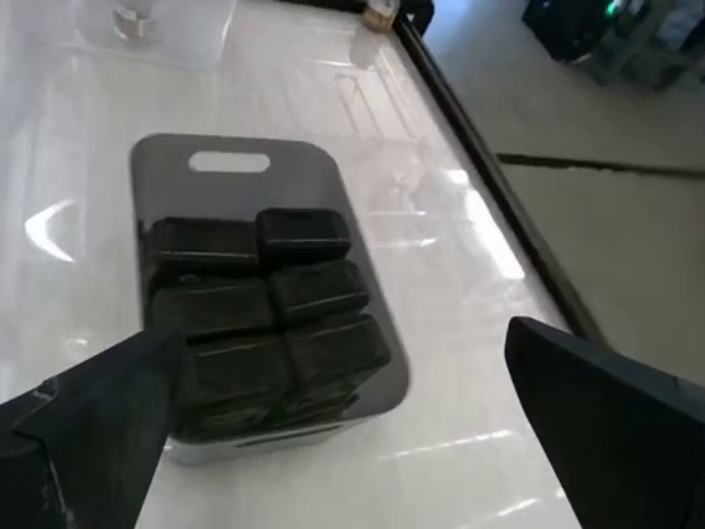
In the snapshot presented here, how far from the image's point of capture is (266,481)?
0.283 metres

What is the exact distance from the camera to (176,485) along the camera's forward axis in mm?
263

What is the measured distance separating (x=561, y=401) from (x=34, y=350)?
295 mm

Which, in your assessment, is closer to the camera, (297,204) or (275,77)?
(297,204)

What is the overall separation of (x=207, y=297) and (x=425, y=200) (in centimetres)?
29.4

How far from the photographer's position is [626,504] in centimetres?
7.7

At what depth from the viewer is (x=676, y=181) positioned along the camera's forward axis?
249.3 centimetres

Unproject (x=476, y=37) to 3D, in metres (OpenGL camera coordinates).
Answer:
(0.676, 1.249, -2.679)

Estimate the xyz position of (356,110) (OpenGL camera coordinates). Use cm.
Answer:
(0.3, 16.9, -52.8)

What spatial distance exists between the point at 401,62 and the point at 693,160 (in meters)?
2.749

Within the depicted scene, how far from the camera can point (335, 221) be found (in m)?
0.302

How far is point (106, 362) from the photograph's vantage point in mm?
78

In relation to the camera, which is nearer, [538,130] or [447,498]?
[447,498]

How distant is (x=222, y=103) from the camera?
45.6 centimetres

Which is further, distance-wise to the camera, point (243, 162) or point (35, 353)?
point (243, 162)

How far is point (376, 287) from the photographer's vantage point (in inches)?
11.39

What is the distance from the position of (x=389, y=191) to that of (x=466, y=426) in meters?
0.227

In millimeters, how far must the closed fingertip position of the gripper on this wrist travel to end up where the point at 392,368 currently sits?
159

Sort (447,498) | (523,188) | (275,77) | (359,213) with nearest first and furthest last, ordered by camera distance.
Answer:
1. (447,498)
2. (359,213)
3. (275,77)
4. (523,188)

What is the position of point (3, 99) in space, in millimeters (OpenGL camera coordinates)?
(-286, 136, -365)

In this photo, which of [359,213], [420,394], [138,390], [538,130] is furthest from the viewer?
[538,130]

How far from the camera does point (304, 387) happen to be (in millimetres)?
237

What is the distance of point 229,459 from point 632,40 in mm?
3213

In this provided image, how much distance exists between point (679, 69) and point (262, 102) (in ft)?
11.181

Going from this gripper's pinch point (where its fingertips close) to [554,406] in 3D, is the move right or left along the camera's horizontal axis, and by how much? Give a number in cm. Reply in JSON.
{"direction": "right", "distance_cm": 3.7}

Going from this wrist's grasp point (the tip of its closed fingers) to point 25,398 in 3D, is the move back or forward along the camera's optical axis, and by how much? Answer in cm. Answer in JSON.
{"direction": "back", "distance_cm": 4.5}

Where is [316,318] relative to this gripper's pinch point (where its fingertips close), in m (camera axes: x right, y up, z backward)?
(-0.021, -0.011, -0.149)
